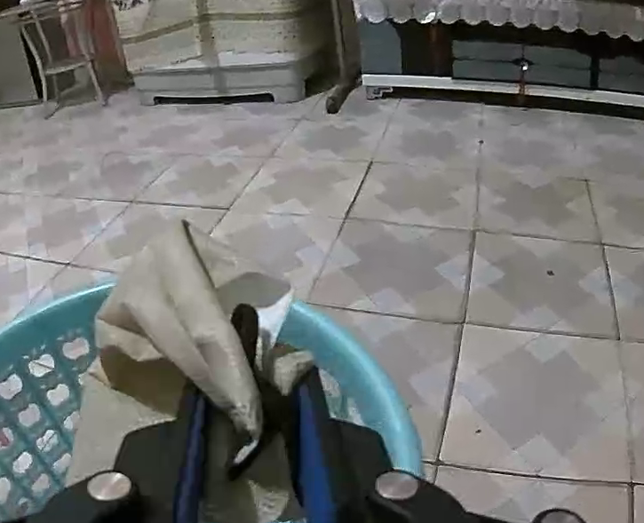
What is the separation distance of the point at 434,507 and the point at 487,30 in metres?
1.883

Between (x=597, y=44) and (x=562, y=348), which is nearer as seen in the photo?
(x=562, y=348)

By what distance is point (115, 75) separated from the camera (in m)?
2.398

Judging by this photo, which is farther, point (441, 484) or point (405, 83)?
point (405, 83)

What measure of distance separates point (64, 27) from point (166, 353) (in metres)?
2.701

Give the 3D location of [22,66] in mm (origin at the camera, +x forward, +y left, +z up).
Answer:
(2360, 1502, 1000)

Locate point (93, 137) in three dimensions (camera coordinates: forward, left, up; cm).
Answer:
(190.7, 85.6, 47.2)

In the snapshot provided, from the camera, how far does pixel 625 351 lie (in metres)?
0.874

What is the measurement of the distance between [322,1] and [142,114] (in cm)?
84.5

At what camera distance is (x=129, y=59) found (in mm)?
2019

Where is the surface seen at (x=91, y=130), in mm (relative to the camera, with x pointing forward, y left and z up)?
(1971, 894, 514)

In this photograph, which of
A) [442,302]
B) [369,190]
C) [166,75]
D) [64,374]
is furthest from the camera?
[166,75]

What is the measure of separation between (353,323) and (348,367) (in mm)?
762

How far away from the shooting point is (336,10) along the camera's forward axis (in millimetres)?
1885

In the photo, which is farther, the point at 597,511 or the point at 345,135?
the point at 345,135

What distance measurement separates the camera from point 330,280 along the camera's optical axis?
1107 mm

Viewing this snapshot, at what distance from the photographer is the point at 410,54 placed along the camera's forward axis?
1.813m

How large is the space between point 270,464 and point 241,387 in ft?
0.066

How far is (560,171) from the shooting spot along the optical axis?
140.0cm

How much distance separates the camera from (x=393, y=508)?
7.7cm

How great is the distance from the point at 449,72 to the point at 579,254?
0.946 metres

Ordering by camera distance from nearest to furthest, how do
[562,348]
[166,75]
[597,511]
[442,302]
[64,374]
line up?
[64,374], [597,511], [562,348], [442,302], [166,75]

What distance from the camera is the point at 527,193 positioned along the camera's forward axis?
1.324 metres
